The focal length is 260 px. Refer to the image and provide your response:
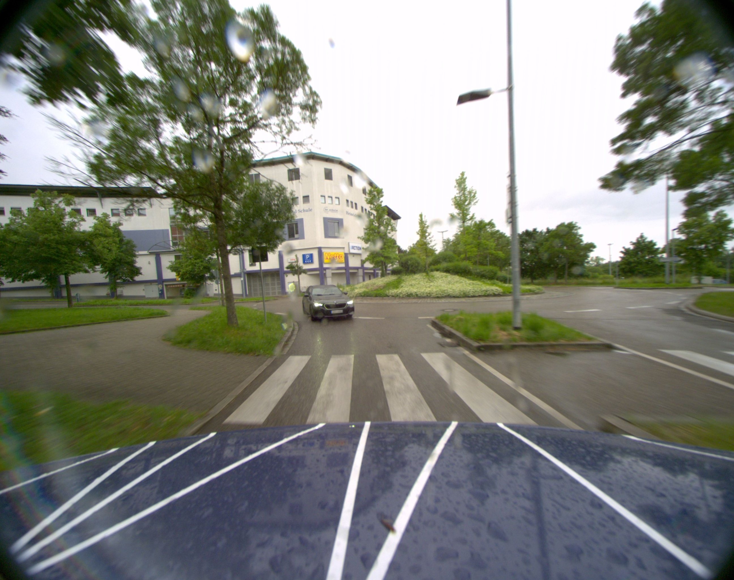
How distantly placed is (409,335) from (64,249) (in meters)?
28.3

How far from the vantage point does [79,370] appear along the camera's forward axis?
5.19 metres

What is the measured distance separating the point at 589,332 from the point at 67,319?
1897cm

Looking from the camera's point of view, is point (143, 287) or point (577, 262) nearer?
point (577, 262)

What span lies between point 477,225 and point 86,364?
24.5 m

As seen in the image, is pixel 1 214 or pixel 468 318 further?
pixel 1 214

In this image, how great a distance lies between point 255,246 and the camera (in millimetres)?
8443

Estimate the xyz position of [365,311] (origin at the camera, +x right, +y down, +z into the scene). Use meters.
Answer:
(-0.16, 0.98, 13.69)

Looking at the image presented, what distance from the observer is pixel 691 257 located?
96.4ft

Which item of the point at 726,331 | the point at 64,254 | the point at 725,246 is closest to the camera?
the point at 726,331

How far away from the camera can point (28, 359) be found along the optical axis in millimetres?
5880

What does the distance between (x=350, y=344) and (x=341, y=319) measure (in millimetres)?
4597

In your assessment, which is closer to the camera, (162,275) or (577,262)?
(577,262)

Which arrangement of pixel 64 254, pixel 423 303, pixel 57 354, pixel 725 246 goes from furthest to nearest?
pixel 725 246
pixel 64 254
pixel 423 303
pixel 57 354

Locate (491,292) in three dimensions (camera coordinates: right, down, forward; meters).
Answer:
(8.30, -0.02, 17.40)

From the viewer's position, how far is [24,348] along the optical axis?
22.5ft

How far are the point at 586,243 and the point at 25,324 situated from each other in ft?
147

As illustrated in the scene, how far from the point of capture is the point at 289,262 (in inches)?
1759

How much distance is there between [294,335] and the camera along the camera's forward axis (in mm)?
9358

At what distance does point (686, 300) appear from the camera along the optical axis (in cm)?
1252

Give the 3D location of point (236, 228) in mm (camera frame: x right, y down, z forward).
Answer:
(-4429, -2162, 8684)

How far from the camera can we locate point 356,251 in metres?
48.0

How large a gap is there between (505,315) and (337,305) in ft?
20.7
